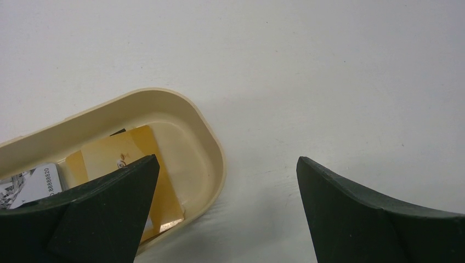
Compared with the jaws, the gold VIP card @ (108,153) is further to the left in the image.
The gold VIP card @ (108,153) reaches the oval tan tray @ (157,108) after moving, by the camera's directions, 3.5 cm to the right, 3.7 cm up and 1.1 cm forward.
